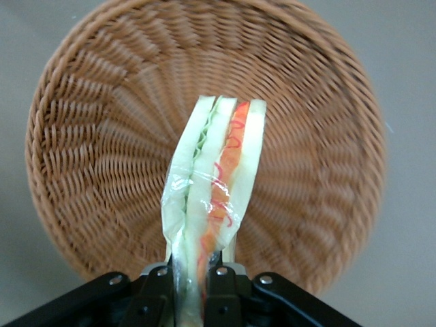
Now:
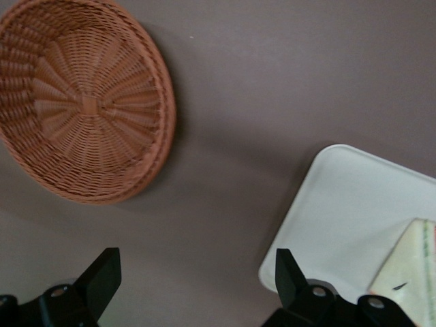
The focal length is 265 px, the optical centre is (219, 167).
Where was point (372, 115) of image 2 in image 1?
out of view
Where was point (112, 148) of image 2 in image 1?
hidden
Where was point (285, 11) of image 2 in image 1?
out of view
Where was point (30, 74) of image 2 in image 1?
[117, 82]
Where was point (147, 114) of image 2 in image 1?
[286, 208]
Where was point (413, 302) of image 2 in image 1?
out of view
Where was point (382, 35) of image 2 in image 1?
out of view
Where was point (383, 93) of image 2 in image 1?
out of view
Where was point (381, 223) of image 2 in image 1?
out of view
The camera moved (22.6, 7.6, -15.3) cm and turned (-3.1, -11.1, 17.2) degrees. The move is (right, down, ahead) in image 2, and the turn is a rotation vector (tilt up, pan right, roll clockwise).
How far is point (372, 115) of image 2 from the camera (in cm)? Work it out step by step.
Match in image 1: out of view, so can't triangulate
Estimated depth ≈ 35.1 cm
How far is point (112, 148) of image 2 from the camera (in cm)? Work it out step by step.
Match in image 1: hidden, so can't triangulate
Estimated depth ≈ 41.7 cm
